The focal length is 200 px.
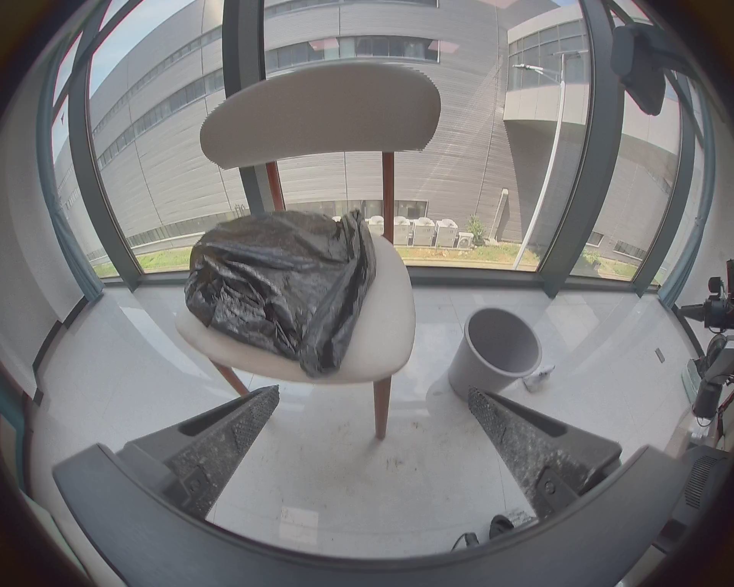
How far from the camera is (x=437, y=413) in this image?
0.533 meters

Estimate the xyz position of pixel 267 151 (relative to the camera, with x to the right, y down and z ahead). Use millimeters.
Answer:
(-211, -301, 338)

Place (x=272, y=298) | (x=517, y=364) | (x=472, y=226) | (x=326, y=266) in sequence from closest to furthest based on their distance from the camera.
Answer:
(x=272, y=298)
(x=326, y=266)
(x=517, y=364)
(x=472, y=226)

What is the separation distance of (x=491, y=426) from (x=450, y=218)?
931mm

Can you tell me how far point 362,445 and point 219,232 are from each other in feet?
2.025

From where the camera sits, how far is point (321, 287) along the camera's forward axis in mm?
275

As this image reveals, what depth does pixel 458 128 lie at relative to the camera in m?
0.591

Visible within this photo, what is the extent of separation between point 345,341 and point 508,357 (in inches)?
23.47

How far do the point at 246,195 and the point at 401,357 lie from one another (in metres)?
0.771

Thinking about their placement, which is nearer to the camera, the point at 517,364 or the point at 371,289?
the point at 371,289

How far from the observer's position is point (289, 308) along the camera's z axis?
0.239 metres

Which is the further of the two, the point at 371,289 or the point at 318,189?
the point at 318,189

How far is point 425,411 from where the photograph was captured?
0.542 meters

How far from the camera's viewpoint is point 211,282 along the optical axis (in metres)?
0.248

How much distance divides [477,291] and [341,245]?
2.789ft

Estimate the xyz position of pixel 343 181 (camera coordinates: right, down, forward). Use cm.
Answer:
(-9.5, -46.6, 75.4)

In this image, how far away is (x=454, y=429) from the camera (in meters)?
0.492

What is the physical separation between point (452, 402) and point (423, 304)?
17.65 inches

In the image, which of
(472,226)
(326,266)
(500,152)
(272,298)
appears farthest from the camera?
(472,226)

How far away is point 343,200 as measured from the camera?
31.79 inches

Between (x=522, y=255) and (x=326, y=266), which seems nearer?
(x=326, y=266)

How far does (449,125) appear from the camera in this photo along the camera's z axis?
58.5cm

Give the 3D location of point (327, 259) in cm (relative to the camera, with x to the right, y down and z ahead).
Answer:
(-6.5, -5.7, 32.4)
